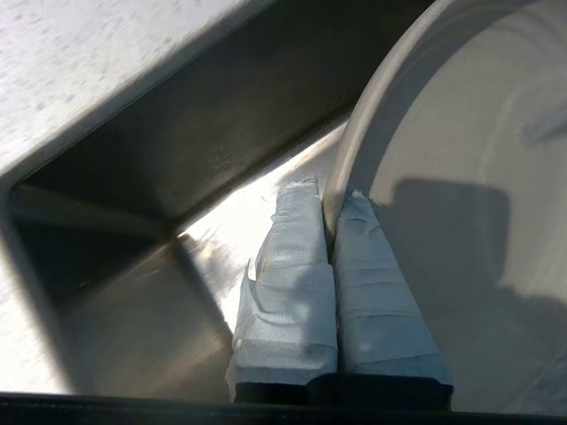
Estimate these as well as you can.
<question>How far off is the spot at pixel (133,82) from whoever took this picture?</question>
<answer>approx. 8.4 inches</answer>
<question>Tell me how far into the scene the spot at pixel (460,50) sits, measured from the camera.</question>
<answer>approx. 5.3 inches</answer>
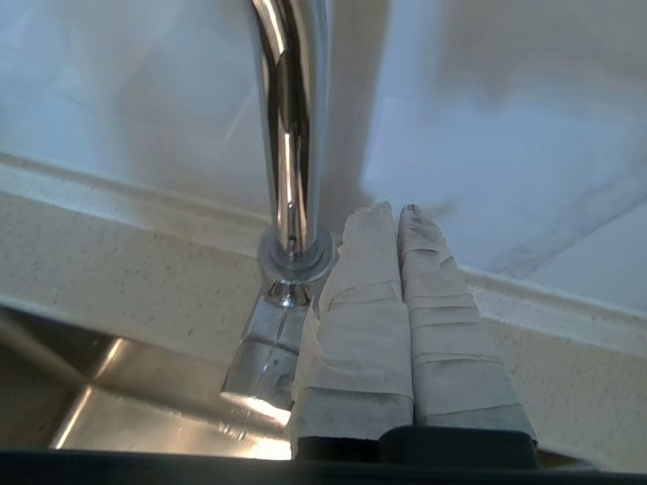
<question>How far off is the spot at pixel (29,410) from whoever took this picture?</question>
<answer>approx. 16.4 inches</answer>
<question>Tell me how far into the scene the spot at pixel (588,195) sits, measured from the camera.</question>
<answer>approx. 7.8 inches</answer>
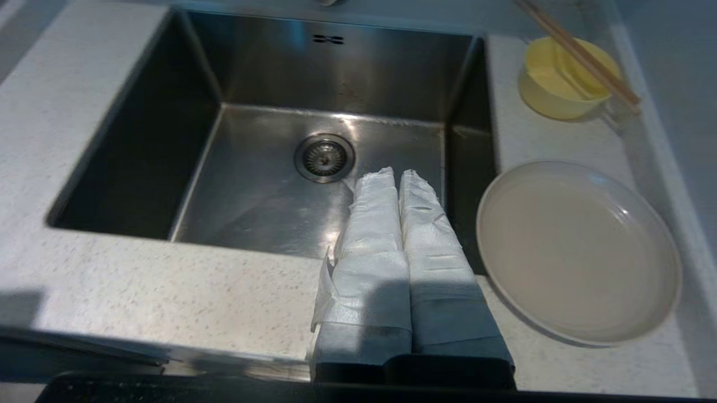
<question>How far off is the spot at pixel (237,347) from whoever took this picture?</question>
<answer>approx. 12.8 inches</answer>
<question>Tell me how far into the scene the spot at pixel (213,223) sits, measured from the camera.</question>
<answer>approx. 24.5 inches</answer>
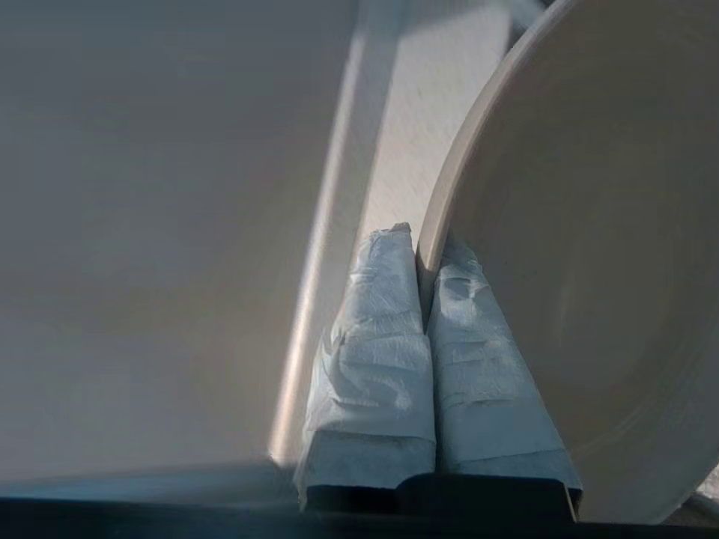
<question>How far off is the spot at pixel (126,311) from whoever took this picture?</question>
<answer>approx. 16.8 inches</answer>
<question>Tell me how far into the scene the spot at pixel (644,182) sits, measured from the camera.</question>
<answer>approx. 6.6 inches</answer>
